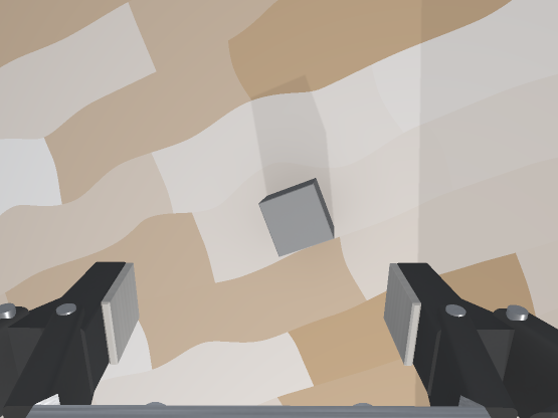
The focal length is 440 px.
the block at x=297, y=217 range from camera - 220 mm
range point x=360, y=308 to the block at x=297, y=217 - 73 mm
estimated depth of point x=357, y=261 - 250 mm
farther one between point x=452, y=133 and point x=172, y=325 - point x=172, y=325
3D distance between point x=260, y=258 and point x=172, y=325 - 72 mm
